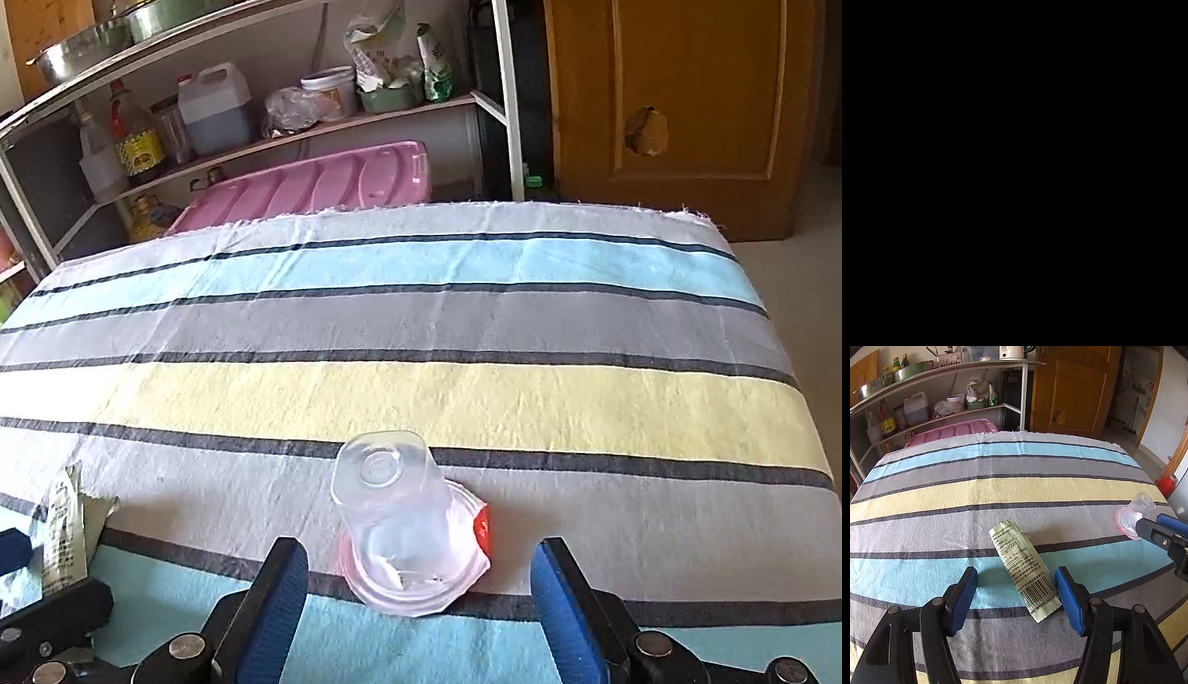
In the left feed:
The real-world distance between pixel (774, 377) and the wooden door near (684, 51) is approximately 41.5 in.
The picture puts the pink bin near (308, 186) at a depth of 36.1 in.
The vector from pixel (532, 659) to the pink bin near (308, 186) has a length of 36.8 in.
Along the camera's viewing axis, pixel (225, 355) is 9.1 in out.
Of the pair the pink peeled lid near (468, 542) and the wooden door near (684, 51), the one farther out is the wooden door.
